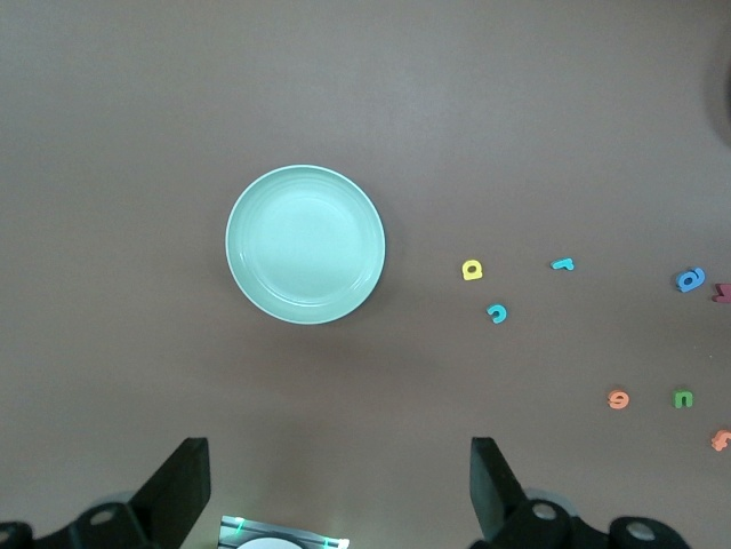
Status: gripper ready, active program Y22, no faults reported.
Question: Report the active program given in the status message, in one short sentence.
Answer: The active program is Y22.

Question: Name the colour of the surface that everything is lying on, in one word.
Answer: Taupe

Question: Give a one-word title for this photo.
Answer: Tableware

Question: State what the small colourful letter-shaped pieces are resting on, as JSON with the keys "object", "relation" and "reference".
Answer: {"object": "colourful letter-shaped pieces", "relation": "on", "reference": "plain greyish-brown surface"}

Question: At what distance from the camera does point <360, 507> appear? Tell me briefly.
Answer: It's roughly 660 millimetres from the lens.

